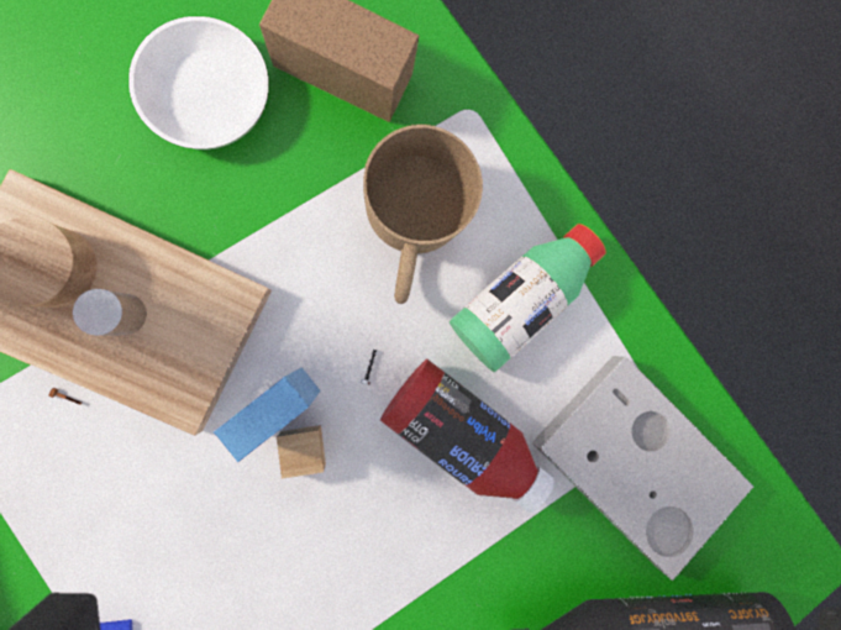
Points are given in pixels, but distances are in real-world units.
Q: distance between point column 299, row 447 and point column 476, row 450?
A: 0.12 metres
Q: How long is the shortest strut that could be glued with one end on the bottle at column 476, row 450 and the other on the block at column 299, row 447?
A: 0.04 metres
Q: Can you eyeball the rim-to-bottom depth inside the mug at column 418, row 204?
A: 0.06 metres
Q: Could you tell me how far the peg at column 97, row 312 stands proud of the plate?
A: 0.05 metres
